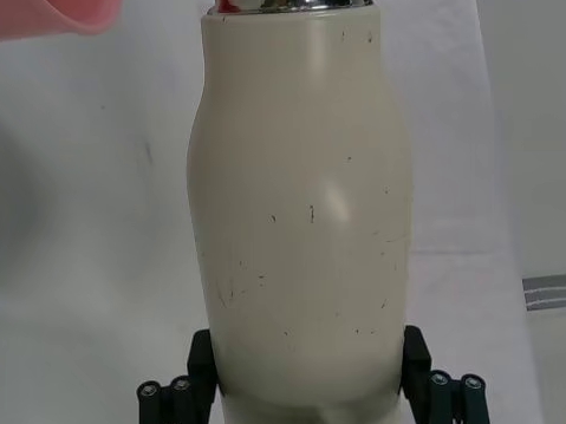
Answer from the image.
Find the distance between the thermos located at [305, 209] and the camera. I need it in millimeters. 119
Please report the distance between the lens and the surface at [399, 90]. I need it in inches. 20.6
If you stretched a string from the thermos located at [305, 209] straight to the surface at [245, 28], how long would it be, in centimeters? 4.6
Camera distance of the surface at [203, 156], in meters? 0.125
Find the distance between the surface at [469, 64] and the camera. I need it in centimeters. 51.2
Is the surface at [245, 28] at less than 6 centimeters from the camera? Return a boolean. False
